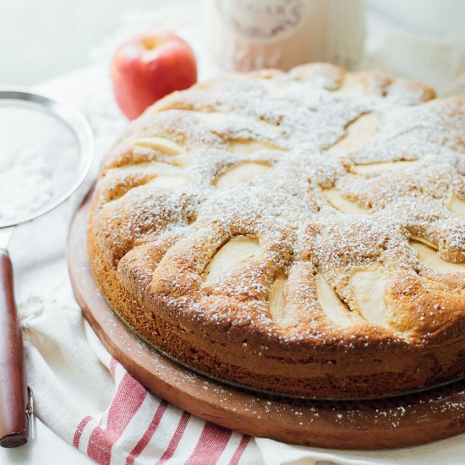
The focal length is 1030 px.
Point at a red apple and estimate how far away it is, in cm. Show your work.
Location: (150, 70)
Edge pixels: (115, 95), (187, 44)
Span in pixels = sqrt((187 - 115)^2 + (95 - 44)^2) = 88 px
Real span ≈ 7.4 cm
Depth = focal length * real span / span in pixels = 1030 * 7.4 / 88 = 86.6 cm
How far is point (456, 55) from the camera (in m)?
0.932
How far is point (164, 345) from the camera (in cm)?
66.6
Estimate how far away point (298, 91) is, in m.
0.800
